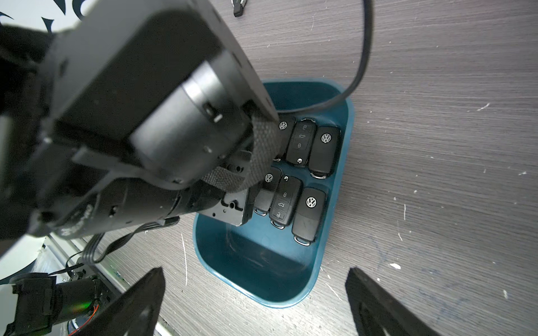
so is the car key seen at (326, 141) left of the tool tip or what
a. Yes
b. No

b

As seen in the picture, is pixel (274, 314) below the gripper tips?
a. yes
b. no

a

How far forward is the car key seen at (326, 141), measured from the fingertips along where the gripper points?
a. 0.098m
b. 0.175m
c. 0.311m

b

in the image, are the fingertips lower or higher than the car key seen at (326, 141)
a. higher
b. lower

b

